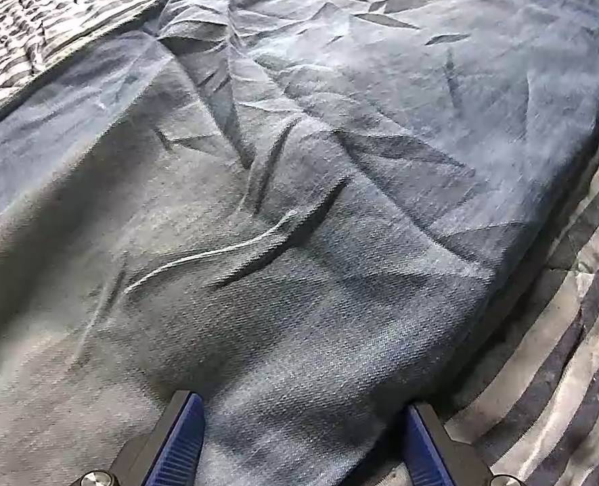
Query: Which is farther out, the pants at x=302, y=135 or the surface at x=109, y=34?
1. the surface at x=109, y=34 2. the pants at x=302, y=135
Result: 1
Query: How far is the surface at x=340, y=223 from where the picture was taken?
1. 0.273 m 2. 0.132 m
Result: 2
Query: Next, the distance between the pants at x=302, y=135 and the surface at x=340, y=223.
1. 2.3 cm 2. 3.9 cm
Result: 2
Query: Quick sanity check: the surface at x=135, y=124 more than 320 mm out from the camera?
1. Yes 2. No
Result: 2
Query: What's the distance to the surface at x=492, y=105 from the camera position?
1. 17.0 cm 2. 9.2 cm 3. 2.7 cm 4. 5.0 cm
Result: 1
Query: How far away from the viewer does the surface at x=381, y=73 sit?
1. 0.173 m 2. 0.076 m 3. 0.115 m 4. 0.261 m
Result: 1
